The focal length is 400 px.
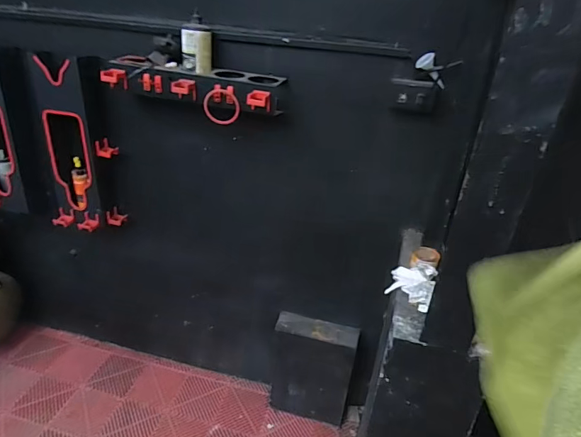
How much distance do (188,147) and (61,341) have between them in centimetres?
109.4

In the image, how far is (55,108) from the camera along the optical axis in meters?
1.31

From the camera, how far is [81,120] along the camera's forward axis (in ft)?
4.33

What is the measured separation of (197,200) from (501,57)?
3.854ft

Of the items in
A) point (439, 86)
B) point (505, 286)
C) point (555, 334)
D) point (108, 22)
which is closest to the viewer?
point (505, 286)

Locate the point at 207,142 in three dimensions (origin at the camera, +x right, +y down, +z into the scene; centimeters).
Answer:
(-29.4, -27.1, 142.5)

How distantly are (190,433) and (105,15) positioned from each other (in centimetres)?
149.2

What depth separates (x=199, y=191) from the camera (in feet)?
4.98

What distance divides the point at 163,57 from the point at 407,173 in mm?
794

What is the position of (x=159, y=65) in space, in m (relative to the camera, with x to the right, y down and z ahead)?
(-0.386, -0.448, 1.176)

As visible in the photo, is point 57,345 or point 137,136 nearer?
point 137,136

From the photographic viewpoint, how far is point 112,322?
1.82 metres

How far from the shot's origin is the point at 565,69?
552 millimetres

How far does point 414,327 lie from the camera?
0.88 m

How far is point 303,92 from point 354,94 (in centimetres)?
15.9

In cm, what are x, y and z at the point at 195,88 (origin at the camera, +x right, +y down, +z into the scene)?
(-27.4, -37.7, 116.2)

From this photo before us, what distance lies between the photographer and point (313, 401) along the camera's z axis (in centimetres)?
156.0

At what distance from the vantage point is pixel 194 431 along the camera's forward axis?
4.984 ft

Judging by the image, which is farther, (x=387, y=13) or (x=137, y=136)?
(x=137, y=136)

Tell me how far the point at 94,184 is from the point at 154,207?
22.0 cm

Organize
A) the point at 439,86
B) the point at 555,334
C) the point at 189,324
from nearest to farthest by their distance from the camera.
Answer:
the point at 555,334
the point at 439,86
the point at 189,324

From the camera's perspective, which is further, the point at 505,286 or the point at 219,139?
the point at 219,139

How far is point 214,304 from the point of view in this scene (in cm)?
168.0
